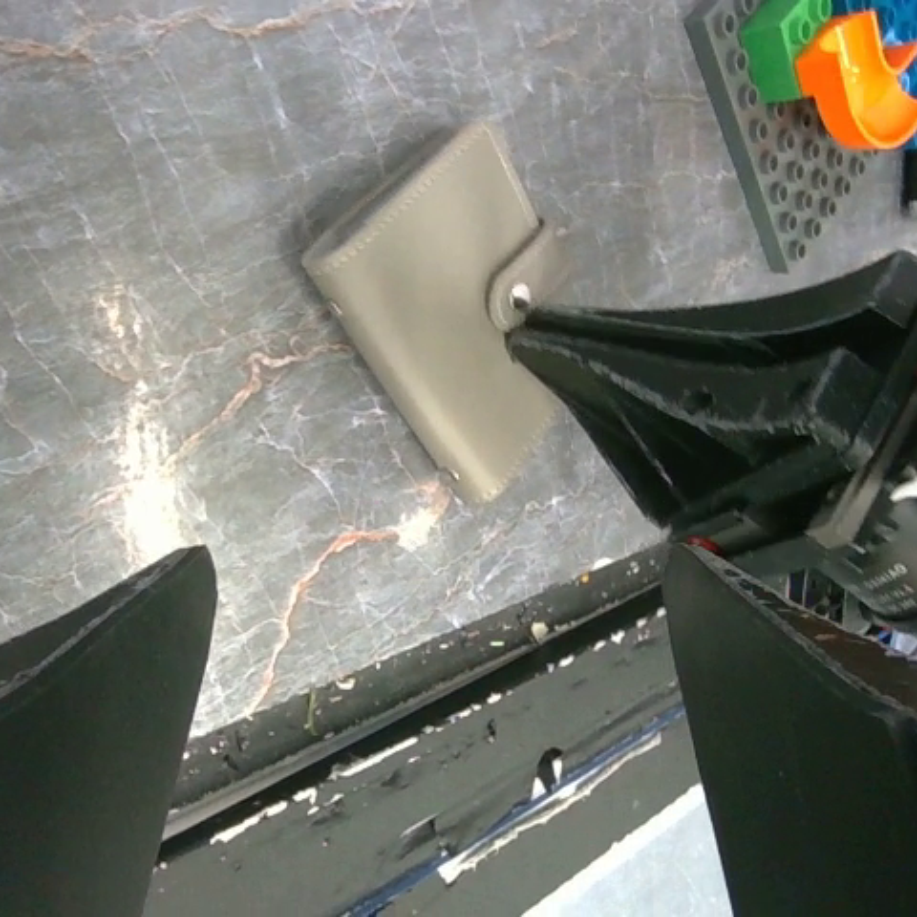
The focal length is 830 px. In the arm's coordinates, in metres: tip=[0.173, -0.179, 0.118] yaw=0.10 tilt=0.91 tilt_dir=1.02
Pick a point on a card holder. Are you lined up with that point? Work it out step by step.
Card holder: pixel (421, 266)
Where the gripper would land, going straight down: (199, 465)
Error right in the picture: about 0.067 m
Error up in the picture: about 0.056 m
Picture right, in the arm's axes = (cos(yaw), sin(yaw)) = (cos(0.10), sin(0.10)) = (0.995, 0.100)
Picture up, in the arm's axes = (-sin(yaw), cos(yaw)) = (-0.100, 0.995)
Move = error right * picture right + error up * picture up = 0.067 * (0.995, 0.100) + 0.056 * (-0.100, 0.995) = (0.061, 0.062) m
Target = tip + move = (0.173, -0.179) + (0.061, 0.062) = (0.234, -0.117) m
Distance to move = sqrt(0.061^2 + 0.062^2) = 0.087 m
Lined up (within 0.02 m)? 0.087 >= 0.02, so no
